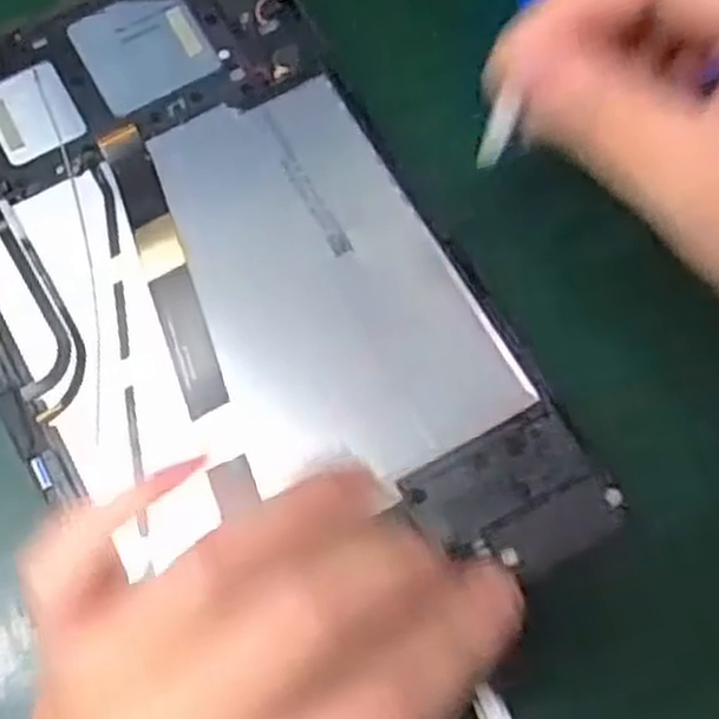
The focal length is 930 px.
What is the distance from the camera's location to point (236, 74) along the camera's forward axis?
1.014 feet

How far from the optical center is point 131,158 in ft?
0.969

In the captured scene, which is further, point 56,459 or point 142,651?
point 56,459

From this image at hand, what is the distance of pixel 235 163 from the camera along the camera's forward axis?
30.1 cm

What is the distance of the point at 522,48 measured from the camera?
22.8cm

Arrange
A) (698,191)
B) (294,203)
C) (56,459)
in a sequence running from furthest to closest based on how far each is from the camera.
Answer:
(294,203)
(56,459)
(698,191)

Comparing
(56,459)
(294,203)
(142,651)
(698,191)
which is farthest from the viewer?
(294,203)

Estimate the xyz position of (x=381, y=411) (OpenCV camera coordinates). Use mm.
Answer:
(6, 15, 285)

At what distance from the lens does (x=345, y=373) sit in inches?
11.33

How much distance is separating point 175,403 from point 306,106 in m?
0.109

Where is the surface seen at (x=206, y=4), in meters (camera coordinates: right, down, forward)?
(-0.054, -0.124, 0.314)

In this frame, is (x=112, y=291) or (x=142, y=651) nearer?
(x=142, y=651)

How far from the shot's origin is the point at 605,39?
8.71 inches

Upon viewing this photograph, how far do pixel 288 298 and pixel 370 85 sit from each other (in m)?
0.097

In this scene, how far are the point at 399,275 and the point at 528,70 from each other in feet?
0.277

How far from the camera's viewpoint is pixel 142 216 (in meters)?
0.290

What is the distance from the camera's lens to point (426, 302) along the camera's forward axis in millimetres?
293

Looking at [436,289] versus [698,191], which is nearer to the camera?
[698,191]

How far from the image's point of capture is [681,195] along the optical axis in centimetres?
23.3

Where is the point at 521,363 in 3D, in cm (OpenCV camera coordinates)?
(4.7, 0.0, 29.2)

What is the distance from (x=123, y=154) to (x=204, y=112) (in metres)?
0.031

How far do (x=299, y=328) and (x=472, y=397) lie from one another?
56 mm

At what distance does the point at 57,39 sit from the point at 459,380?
7.01 inches
